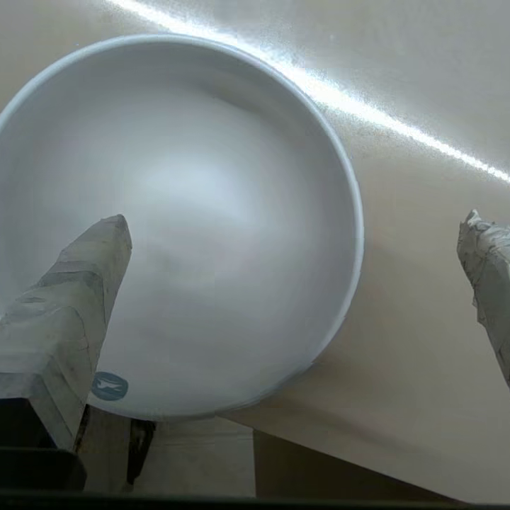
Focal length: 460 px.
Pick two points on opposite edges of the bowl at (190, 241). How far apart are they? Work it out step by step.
True size ≈ 11.6 cm
Opposite edges: (19, 91), (319, 354)
Size in pixels = sqrt((319 - 19)^2 + (354 - 91)^2) = 399 px
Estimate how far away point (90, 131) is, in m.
0.149
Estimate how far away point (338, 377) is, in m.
0.213
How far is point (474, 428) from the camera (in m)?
0.222
